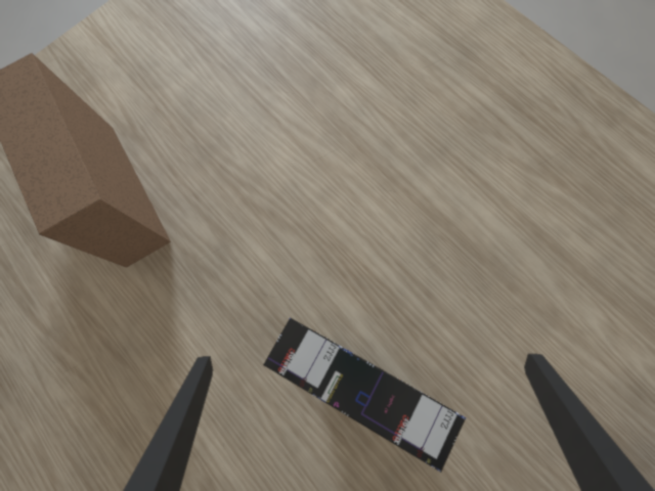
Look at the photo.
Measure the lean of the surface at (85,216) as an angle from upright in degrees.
0
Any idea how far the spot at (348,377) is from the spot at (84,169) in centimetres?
25.1
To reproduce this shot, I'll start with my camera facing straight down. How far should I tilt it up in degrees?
15
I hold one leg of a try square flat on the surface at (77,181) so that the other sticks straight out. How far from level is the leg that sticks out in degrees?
90
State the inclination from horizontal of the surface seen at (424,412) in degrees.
0
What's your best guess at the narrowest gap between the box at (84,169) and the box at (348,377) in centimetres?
17.5
